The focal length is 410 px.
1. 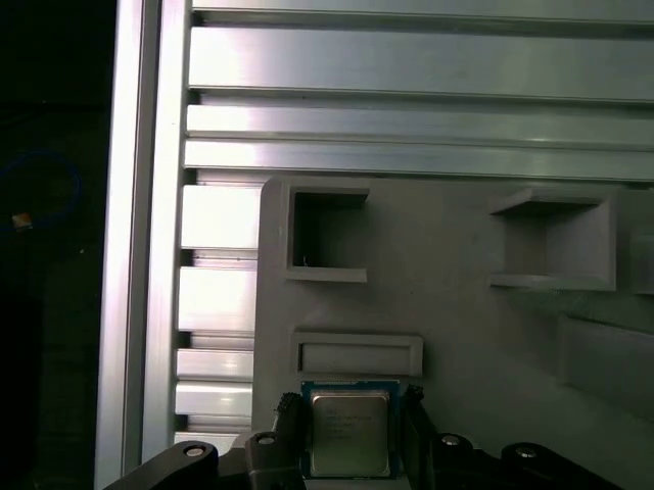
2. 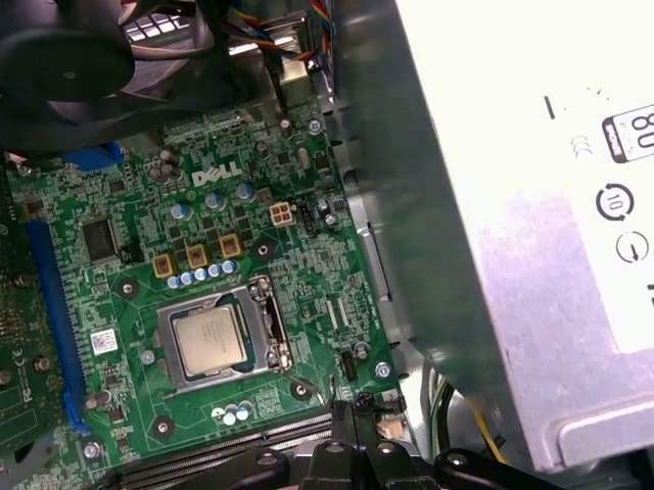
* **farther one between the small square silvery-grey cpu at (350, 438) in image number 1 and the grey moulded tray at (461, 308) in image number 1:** grey moulded tray
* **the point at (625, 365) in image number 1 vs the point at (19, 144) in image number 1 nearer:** point at (625, 365) in image number 1
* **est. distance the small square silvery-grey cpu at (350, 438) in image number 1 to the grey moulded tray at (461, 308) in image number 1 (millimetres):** 80
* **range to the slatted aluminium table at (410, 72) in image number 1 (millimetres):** 201
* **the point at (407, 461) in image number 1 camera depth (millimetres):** 135
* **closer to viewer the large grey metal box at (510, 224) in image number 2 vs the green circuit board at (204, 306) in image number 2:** large grey metal box
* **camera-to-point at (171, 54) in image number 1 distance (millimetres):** 202
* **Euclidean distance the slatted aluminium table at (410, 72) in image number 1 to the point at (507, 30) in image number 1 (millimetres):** 55
